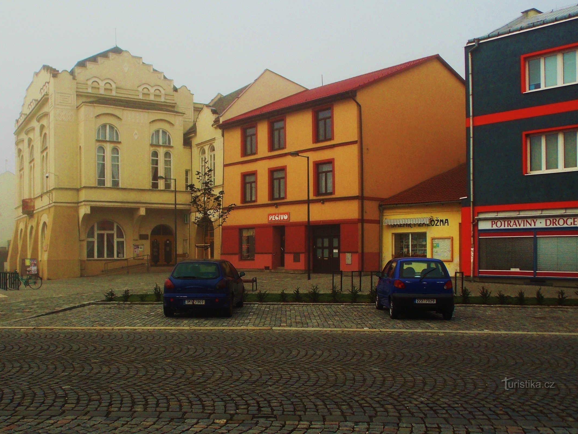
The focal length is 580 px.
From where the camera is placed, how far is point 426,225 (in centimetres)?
2990

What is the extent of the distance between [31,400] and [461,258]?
2255 centimetres

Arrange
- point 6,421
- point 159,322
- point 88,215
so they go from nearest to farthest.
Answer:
point 6,421 < point 159,322 < point 88,215

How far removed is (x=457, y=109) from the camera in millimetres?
37334

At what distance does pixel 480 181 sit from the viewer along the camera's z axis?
2538 centimetres

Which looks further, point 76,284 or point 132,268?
point 132,268

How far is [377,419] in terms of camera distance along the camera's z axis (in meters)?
5.83

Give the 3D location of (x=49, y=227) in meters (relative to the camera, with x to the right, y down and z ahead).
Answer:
(-16.74, 0.73, 40.13)

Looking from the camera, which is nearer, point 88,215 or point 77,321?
point 77,321

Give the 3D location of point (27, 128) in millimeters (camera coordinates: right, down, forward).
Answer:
(-21899, -7409, 48096)

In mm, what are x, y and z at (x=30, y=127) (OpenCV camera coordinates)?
(-21306, -7411, 47388)

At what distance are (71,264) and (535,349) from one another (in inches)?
1391

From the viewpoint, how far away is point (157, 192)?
136ft

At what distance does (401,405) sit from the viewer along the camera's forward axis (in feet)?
20.7

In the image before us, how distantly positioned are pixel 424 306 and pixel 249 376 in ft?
24.8

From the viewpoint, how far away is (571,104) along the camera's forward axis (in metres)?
22.9

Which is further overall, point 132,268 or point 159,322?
point 132,268

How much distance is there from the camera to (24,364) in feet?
28.5

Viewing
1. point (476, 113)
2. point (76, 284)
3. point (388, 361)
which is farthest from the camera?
point (76, 284)

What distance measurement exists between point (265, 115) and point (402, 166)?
30.0 feet

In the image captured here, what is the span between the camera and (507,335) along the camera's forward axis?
1213 centimetres

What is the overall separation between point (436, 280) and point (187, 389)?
8.80 m

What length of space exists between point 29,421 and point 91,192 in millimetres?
35123
